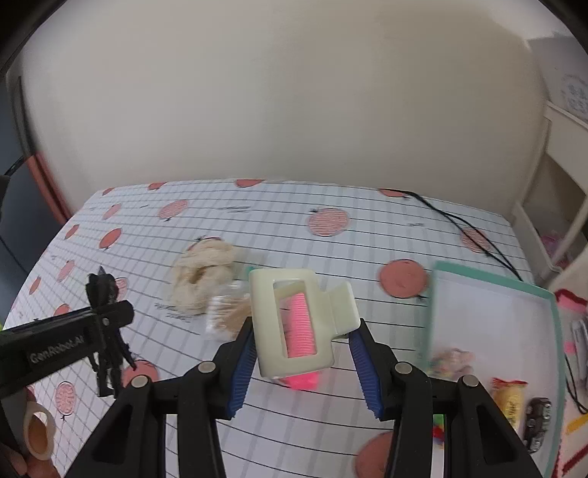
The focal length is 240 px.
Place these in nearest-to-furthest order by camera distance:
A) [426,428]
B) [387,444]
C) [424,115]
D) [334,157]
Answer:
[426,428], [387,444], [424,115], [334,157]

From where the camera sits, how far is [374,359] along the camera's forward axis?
7.3cm

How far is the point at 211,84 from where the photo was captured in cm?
42.7

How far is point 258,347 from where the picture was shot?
0.090m

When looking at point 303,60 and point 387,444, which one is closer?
point 387,444

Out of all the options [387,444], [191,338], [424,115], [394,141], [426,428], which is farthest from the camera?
[394,141]

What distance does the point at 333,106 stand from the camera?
410 mm

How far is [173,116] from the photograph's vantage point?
1.635ft

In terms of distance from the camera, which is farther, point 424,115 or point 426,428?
point 424,115

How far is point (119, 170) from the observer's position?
26.73 inches

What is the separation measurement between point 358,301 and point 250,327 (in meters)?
0.190

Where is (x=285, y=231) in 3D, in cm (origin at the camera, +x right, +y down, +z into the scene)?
(-1.3, -1.1, 35.6)

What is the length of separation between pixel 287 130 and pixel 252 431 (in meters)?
0.516

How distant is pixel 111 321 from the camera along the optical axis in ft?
0.384

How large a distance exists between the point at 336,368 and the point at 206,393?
181 millimetres

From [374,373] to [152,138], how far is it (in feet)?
2.467

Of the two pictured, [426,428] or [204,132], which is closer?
[426,428]

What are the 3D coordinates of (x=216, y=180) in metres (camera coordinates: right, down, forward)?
(-0.175, -0.135, 0.505)

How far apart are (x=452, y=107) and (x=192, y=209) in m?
0.551

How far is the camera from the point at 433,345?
201 millimetres

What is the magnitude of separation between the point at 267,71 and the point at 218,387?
508 millimetres

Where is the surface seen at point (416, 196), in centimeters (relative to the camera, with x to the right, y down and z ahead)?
(22.5, -8.4, 38.9)

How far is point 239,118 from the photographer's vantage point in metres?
0.476
